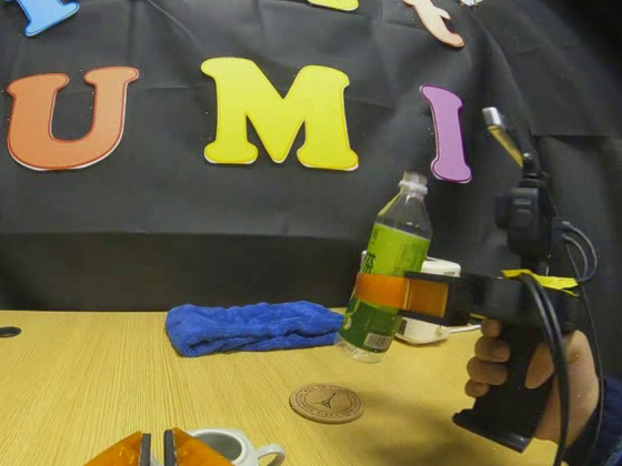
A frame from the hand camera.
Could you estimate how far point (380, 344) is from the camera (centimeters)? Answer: 34.2
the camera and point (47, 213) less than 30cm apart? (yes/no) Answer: no
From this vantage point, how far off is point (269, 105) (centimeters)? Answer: 72.9
